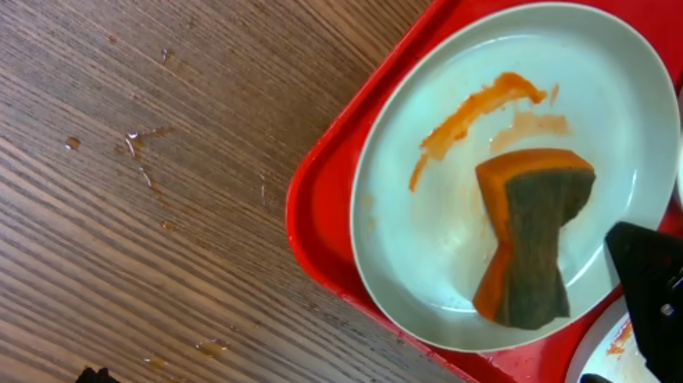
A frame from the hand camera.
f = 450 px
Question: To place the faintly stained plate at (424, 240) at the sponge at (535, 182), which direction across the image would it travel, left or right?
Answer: Right.

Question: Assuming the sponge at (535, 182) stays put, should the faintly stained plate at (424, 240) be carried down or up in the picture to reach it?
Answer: Up.

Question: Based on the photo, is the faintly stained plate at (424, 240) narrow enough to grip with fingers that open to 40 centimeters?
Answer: Yes.

